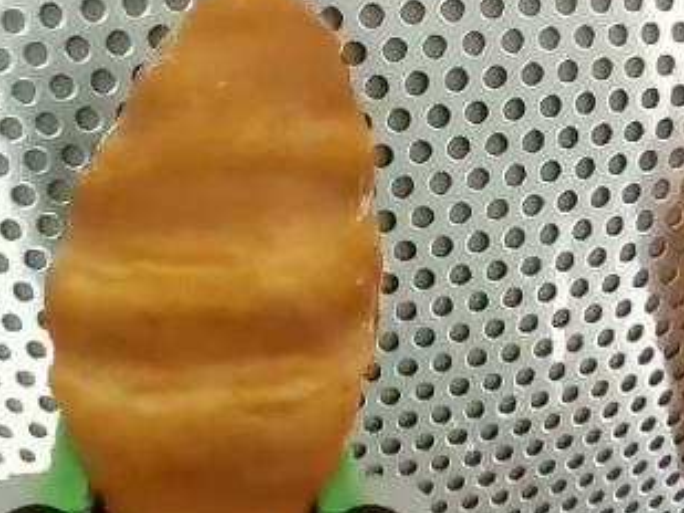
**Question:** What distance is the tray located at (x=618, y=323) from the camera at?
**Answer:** Close to 185 mm.

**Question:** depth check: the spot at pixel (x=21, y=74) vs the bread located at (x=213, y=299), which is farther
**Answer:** That would be the spot at pixel (x=21, y=74).

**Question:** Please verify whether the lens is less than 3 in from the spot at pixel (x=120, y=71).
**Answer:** no

